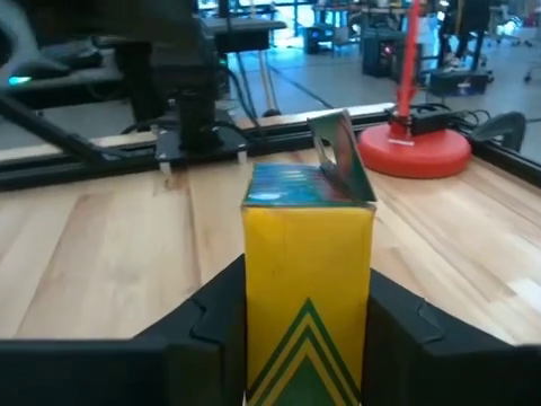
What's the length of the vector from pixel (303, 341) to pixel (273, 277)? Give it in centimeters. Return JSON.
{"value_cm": 1.6}

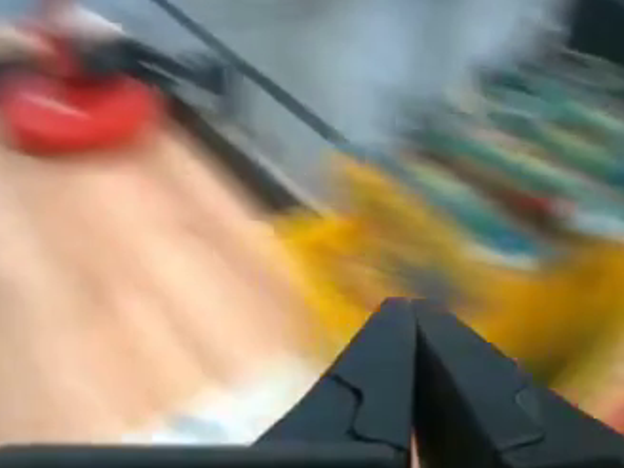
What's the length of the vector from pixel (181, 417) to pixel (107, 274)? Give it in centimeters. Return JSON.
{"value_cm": 14.0}

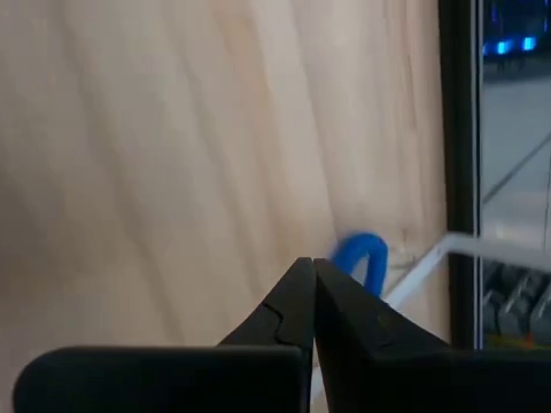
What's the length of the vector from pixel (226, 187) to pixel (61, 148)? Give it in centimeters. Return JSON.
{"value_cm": 5.7}

